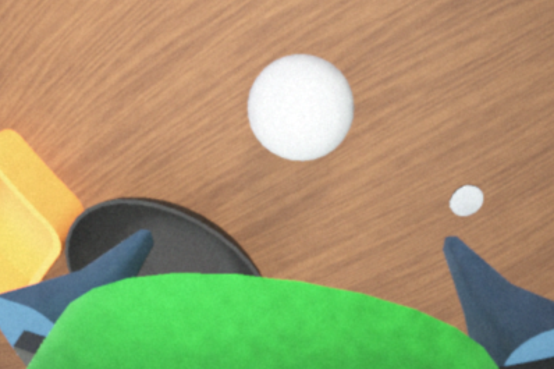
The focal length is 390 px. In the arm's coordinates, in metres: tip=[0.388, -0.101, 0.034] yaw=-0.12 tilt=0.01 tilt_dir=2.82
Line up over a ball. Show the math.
Ball: at (301, 107)
Going straight down, the gripper lands at: (311, 133)
Error right in the picture: about -0.005 m
Error up in the picture: about 0.013 m
Picture right, in the arm's axes = (cos(yaw), sin(yaw)) = (cos(-0.12), sin(-0.12)) = (0.993, -0.120)
Picture up, in the arm's axes = (-sin(yaw), cos(yaw)) = (0.120, 0.993)
Move = error right * picture right + error up * picture up = -0.005 * (0.993, -0.120) + 0.013 * (0.120, 0.993) = (-0.003, 0.014) m
Goal = tip + move = (0.388, -0.101) + (-0.003, 0.014) = (0.385, -0.087) m
Distance to move = sqrt((-0.003)^2 + 0.014^2) = 0.014 m
Already lined up (within 0.02 m)? 0.014 < 0.02, so yes
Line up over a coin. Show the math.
Coin: at (467, 199)
Going straight down, the gripper lands at: (311, 133)
Error right in the picture: about 0.103 m
Error up in the picture: about -0.070 m
Picture right, in the arm's axes = (cos(yaw), sin(yaw)) = (cos(-0.12), sin(-0.12)) = (0.993, -0.120)
Picture up, in the arm's axes = (-sin(yaw), cos(yaw)) = (0.120, 0.993)
Move = error right * picture right + error up * picture up = 0.103 * (0.993, -0.120) + (-0.070) * (0.120, 0.993) = (0.094, -0.082) m
Goal = tip + move = (0.388, -0.101) + (0.094, -0.082) = (0.482, -0.183) m
Distance to move = sqrt(0.094^2 + (-0.082)^2) = 0.125 m
Already lined up (within 0.02 m)? 0.125 >= 0.02, so no
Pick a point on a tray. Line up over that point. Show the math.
Tray: at (2, 217)
Going straight down, the gripper lands at: (311, 133)
Error right in the picture: about -0.307 m
Error up in the picture: about -0.112 m
Picture right, in the arm's axes = (cos(yaw), sin(yaw)) = (cos(-0.12), sin(-0.12)) = (0.993, -0.120)
Picture up, in the arm's axes = (-sin(yaw), cos(yaw)) = (0.120, 0.993)
Move = error right * picture right + error up * picture up = -0.307 * (0.993, -0.120) + (-0.112) * (0.120, 0.993) = (-0.318, -0.074) m
Goal = tip + move = (0.388, -0.101) + (-0.318, -0.074) = (0.070, -0.175) m
Distance to move = sqrt((-0.318)^2 + (-0.074)^2) = 0.326 m
Already lined up (within 0.02 m)? 0.326 >= 0.02, so no
